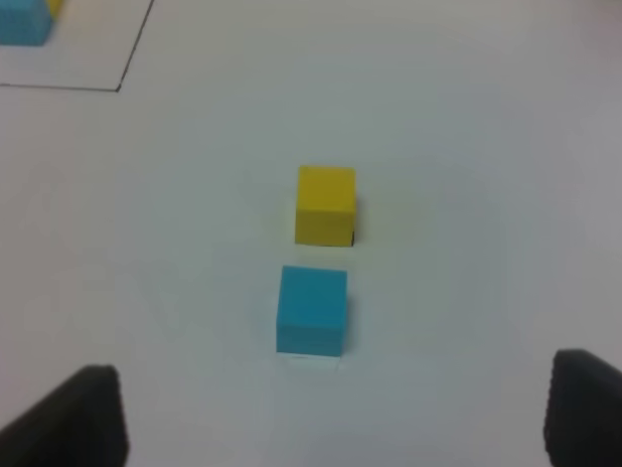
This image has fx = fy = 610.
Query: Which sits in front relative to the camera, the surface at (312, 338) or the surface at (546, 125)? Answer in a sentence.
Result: In the depth comparison of the surface at (312, 338) and the surface at (546, 125), the closer one is the surface at (312, 338).
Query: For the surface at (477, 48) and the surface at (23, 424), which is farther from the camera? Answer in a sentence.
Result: Given the surface at (477, 48) and the surface at (23, 424), the farther one from the lens is the surface at (477, 48).
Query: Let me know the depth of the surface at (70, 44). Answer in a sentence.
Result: The z-distance from the camera to the surface at (70, 44) is 564 mm.
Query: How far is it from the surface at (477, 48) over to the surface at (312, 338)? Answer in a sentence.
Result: Between the surface at (477, 48) and the surface at (312, 338), the distance is 374 mm.
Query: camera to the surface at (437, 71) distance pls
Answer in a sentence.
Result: The estimated depth of the surface at (437, 71) from the camera is 577 mm.
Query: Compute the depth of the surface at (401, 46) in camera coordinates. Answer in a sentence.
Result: From the viewpoint of this photo, the surface at (401, 46) is 598 mm away.
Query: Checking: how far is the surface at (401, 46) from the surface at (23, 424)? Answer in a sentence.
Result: The actual distance between the surface at (401, 46) and the surface at (23, 424) is close to 563 mm.
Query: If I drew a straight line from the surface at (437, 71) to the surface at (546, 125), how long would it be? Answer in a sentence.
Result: Going straight from the surface at (437, 71) to the surface at (546, 125) covers 110 mm.
